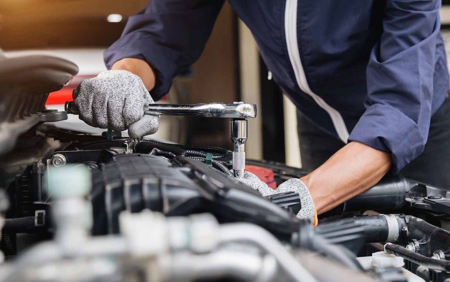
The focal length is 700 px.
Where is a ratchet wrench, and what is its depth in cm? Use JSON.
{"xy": [209, 111], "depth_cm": 98.2}
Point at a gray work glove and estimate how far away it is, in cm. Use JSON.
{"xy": [115, 103], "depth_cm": 105.9}
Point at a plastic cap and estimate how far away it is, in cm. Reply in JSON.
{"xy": [69, 181], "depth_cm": 66.4}
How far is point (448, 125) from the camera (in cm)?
145.3
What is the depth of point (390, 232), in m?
0.985
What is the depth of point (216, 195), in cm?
71.8
